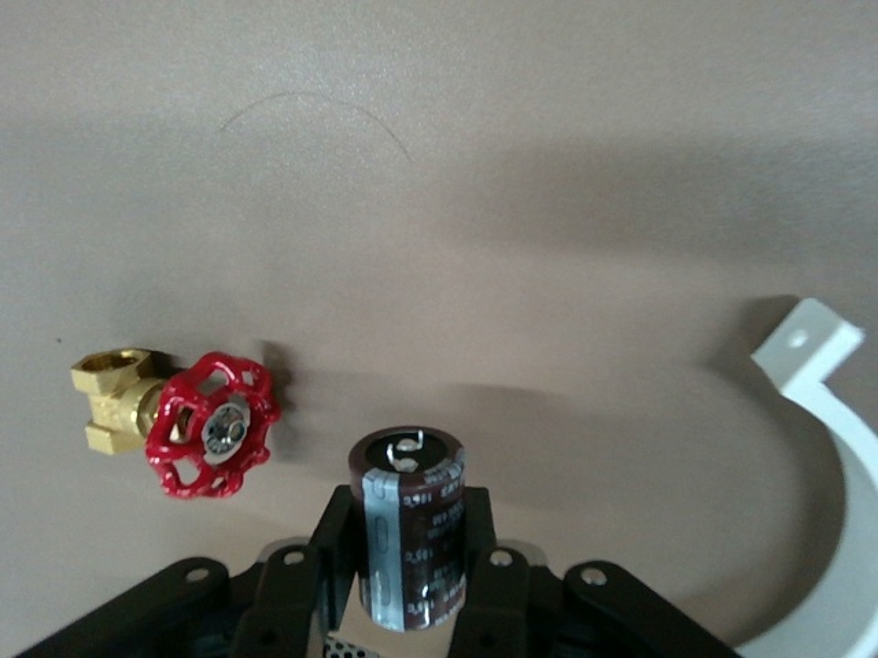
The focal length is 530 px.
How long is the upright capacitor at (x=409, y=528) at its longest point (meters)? 0.051
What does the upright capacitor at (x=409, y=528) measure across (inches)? 1.0
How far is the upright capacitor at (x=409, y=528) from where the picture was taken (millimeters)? 127
